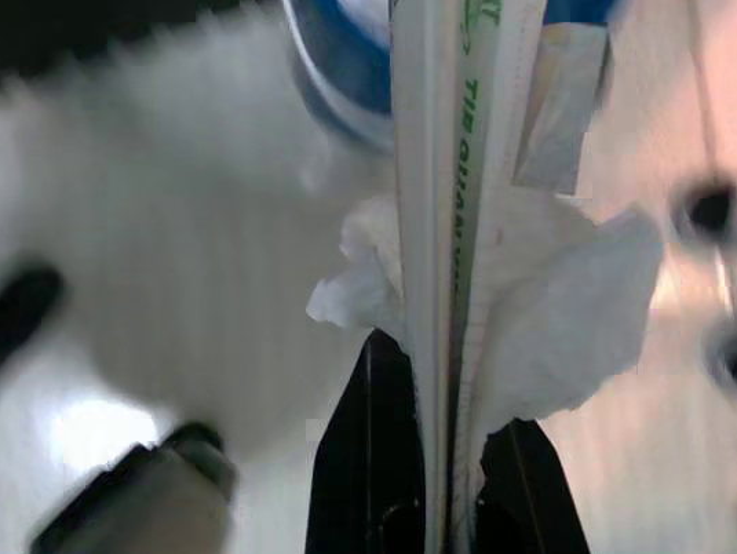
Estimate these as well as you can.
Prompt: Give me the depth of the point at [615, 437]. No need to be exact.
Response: Depth: 70 cm.

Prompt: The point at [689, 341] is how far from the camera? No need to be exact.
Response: Maybe 74 cm.

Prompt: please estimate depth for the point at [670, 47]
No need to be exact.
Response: Approximately 82 cm.

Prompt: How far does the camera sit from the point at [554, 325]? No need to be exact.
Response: 8 cm, roughly.

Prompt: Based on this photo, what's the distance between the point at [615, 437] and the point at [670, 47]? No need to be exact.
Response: My estimate is 57 cm.

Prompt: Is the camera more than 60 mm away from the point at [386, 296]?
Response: Yep

